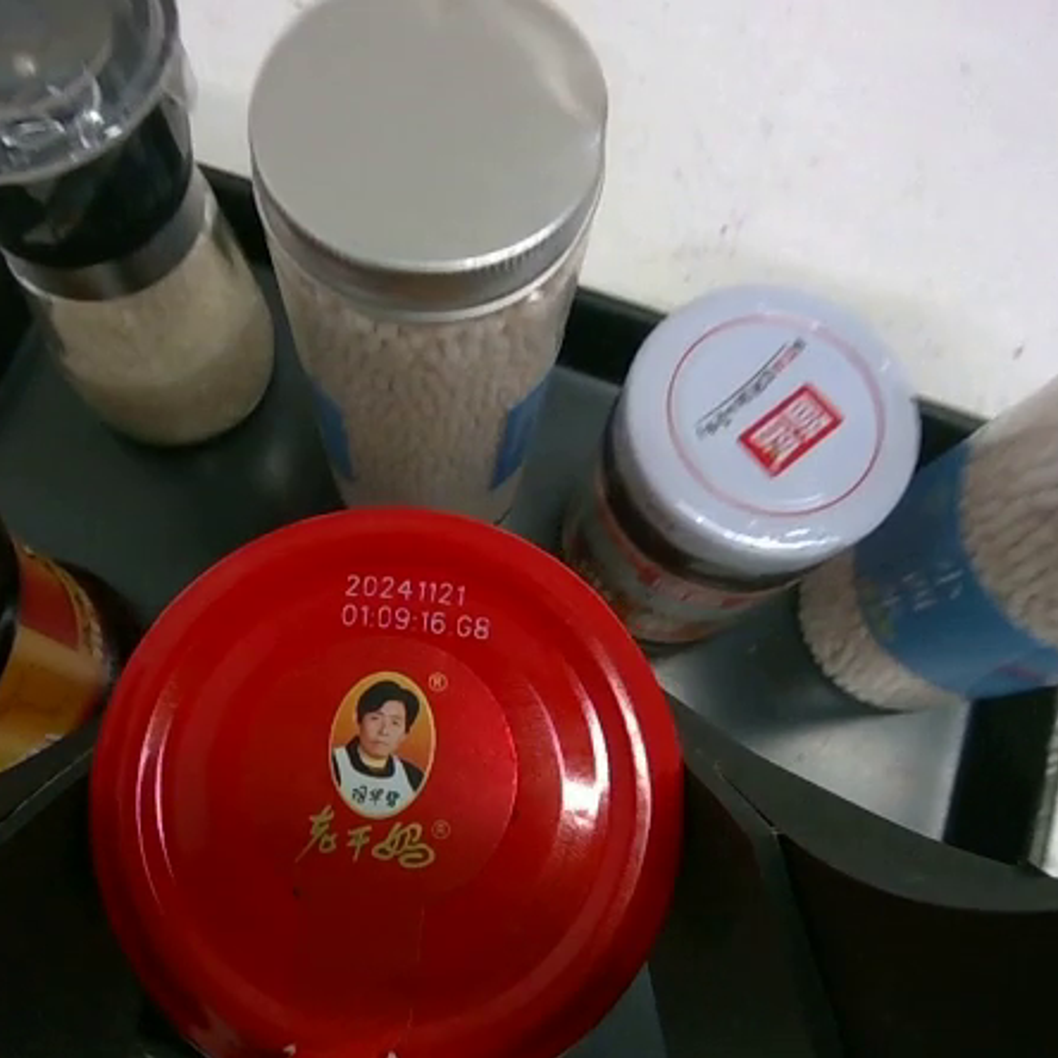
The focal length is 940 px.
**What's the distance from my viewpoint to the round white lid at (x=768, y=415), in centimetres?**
Close to 19.4 cm.

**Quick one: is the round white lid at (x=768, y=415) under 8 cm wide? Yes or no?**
Yes

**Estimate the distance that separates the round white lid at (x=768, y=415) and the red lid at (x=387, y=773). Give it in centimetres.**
The distance is about 13.3 cm.

